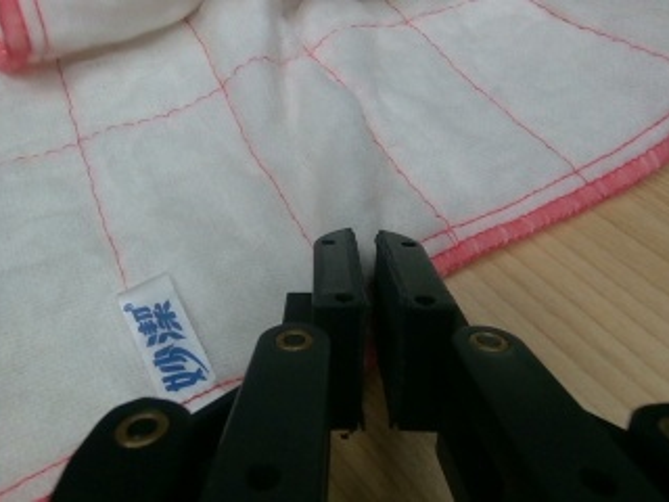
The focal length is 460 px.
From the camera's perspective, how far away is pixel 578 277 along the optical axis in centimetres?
12.3

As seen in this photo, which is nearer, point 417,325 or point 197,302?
point 417,325

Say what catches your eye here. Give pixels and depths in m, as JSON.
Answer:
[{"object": "pink hem", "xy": [546, 214], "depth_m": 0.132}]

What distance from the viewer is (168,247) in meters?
0.108

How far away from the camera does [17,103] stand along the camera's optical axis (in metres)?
0.147

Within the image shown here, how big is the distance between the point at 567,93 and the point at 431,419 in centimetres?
13.2

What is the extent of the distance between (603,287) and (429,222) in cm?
4.8

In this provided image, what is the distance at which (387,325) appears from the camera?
8.5cm

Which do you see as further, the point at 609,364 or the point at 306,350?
the point at 609,364

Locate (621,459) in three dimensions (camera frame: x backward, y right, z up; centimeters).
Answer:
(-5.0, 3.1, -2.3)

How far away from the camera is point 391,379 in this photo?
0.261 feet

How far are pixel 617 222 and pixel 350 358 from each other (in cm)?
10.0

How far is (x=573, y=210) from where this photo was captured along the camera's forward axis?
13.4cm

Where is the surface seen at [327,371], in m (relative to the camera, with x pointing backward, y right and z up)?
(-0.063, -0.001, -0.017)

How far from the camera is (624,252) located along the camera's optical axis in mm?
127

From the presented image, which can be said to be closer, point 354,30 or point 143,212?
point 143,212

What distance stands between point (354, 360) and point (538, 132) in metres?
0.111

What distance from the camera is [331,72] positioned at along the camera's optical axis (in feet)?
0.516
